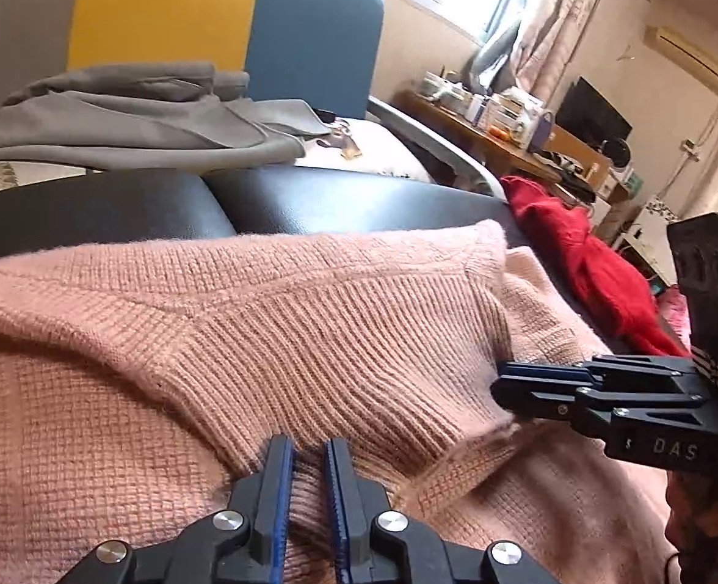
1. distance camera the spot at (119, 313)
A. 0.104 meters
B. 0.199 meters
A. 0.104 meters
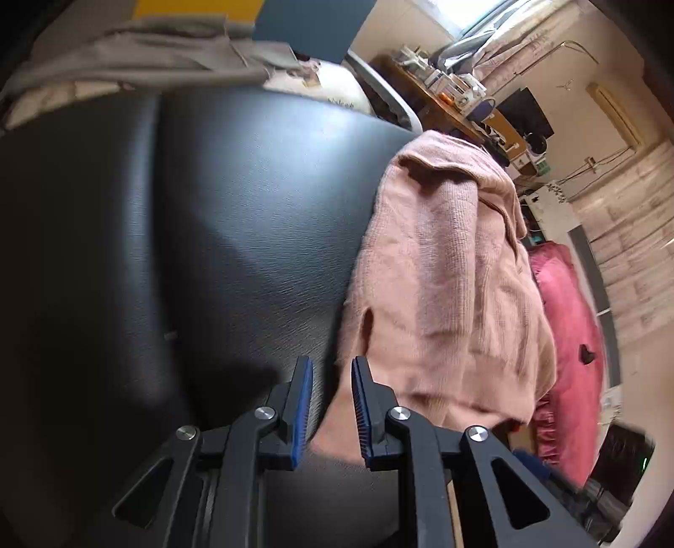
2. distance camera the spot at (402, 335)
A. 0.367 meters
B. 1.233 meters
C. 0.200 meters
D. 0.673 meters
C. 0.200 meters
